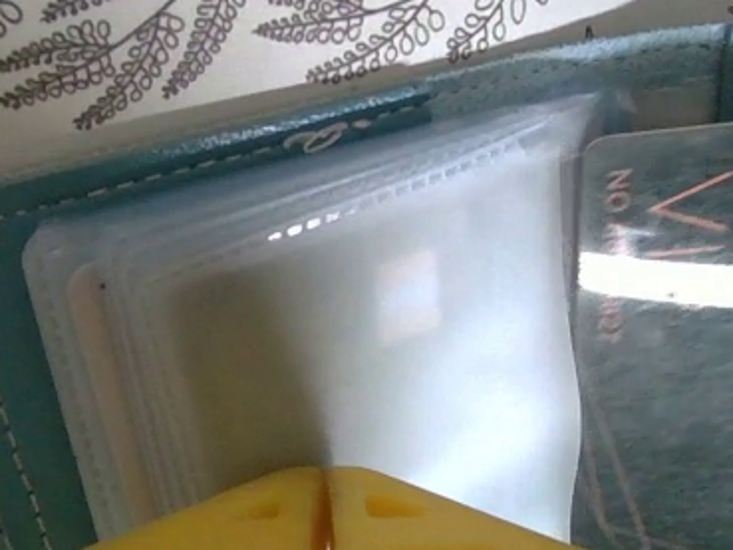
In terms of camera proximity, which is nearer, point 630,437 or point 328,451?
point 328,451

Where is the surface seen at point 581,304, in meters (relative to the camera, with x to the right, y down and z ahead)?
(0.028, 0.004, 0.103)

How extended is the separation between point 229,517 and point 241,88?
0.145 feet

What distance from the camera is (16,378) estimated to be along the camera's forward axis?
0.080m

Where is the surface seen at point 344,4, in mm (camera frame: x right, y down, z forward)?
(-2, -30, 84)

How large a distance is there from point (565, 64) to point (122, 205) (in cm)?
5.8

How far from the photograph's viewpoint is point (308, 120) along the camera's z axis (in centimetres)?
8.6

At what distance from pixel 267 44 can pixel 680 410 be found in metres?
0.076

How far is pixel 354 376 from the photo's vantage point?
9.1 centimetres

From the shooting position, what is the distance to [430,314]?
92mm

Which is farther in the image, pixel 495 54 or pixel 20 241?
pixel 495 54

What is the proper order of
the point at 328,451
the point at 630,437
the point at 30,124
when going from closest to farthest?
the point at 30,124 < the point at 328,451 < the point at 630,437

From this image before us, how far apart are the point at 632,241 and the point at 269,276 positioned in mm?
47

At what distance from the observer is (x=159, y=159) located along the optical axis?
0.080 m

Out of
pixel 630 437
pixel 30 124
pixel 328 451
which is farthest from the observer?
pixel 630 437

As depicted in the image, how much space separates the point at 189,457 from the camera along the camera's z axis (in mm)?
85

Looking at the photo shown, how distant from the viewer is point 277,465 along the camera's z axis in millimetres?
91

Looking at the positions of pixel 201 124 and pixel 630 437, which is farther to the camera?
pixel 630 437

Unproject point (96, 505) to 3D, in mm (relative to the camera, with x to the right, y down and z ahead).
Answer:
(-30, 26, 87)

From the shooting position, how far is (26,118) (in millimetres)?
72

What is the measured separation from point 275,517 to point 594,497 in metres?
0.059

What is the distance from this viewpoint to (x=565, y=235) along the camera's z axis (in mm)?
98

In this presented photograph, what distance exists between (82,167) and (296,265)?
2.4cm
